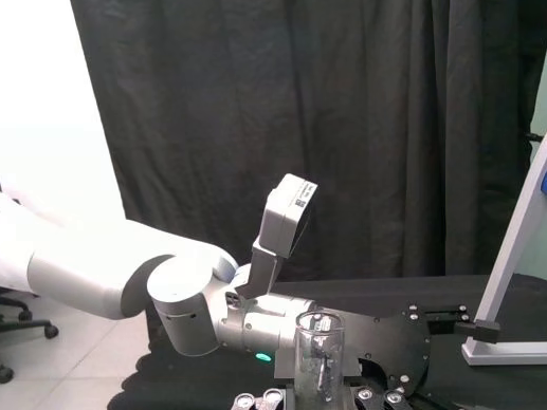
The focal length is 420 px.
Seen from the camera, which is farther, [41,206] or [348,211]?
[41,206]

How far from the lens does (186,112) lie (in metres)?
1.279

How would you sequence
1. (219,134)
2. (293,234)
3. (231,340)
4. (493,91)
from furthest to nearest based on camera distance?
(219,134) > (493,91) > (231,340) > (293,234)

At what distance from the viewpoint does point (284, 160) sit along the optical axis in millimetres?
1216

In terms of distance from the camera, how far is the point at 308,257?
1268 mm

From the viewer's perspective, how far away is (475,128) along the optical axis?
761 millimetres

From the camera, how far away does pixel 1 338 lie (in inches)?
79.40

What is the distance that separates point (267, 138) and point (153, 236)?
2.666 feet

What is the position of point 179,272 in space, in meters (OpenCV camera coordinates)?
(-0.085, 0.061, 0.379)

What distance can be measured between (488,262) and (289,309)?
615 millimetres

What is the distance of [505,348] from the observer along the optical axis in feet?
1.525

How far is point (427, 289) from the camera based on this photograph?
0.654 metres

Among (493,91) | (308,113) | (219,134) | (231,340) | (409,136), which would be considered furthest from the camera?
(219,134)

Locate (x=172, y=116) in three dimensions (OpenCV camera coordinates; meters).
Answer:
(-0.308, -0.271, 1.297)

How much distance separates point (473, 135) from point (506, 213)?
6.56 inches

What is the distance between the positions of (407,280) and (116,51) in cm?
111.1

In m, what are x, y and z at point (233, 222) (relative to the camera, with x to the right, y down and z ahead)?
(-0.126, 0.055, 1.323)

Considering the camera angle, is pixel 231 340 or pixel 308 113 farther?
pixel 308 113

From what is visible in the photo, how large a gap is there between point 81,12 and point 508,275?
137.2 centimetres

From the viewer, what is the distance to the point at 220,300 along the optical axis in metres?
0.362

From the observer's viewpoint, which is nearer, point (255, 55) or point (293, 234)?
point (293, 234)

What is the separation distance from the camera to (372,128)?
107.1 cm

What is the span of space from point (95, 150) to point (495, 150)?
5.796 feet
